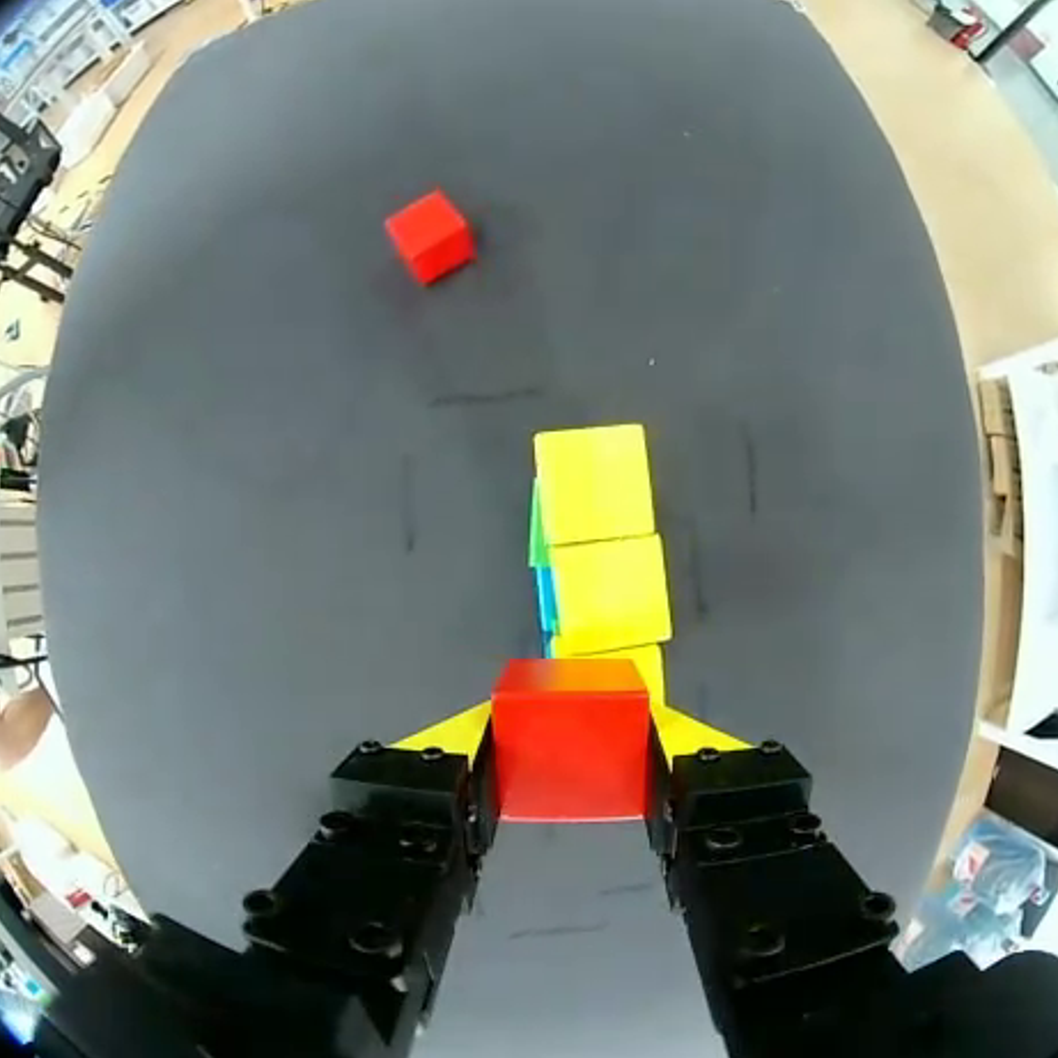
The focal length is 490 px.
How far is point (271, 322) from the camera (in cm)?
20.2
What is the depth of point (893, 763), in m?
0.238
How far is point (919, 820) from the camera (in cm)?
24.2
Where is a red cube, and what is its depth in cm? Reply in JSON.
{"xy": [428, 228], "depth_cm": 18.3}
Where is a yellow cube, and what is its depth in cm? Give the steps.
Pixel: (590, 469)
Endpoints: (588, 430), (600, 539)
Size in pixels = sqrt((600 - 588)^2 + (539 - 430)^2) = 110 px
True size ≈ 3.0 cm
Distance from the camera = focal length * true size / size in pixels = 490 * 3.0 / 110 = 13.4 cm
